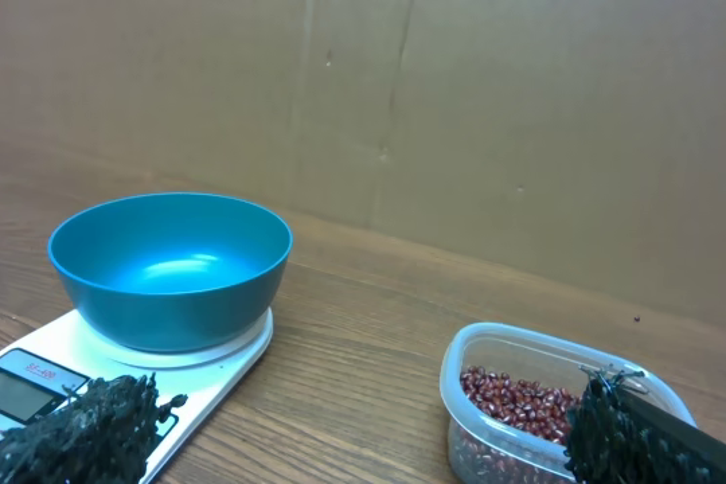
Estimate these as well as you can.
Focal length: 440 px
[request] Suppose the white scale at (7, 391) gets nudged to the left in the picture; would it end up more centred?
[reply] no
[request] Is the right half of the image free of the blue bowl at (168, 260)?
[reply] yes
